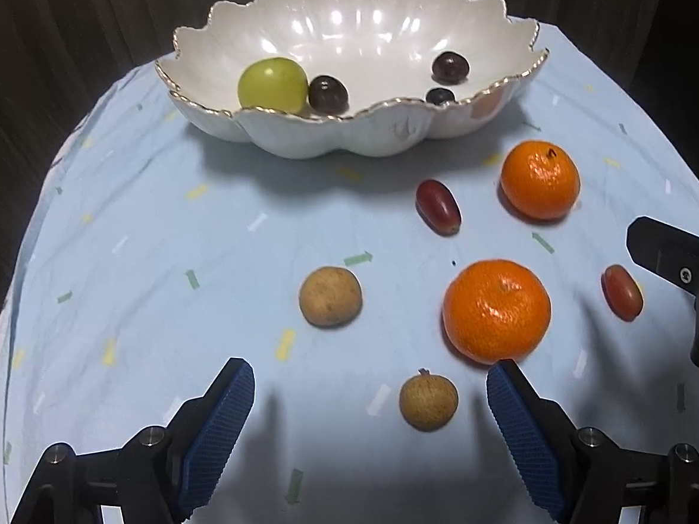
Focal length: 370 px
Operator: If you subtract the horizontal image position of the red grape located at 438,206 from that of the green fruit located at 273,84, measured from the left edge, is the result positive?
Robot: no
Operator: Looking at this photo, which side of the red grape located at 438,206 holds the green fruit located at 273,84, left or right?
Robot: left
Operator: Viewing this photo on a small screen that starts at the top and scrolls down, which of the brown longan located at 331,295 or the green fruit located at 273,84 comes into view first?
Robot: the green fruit
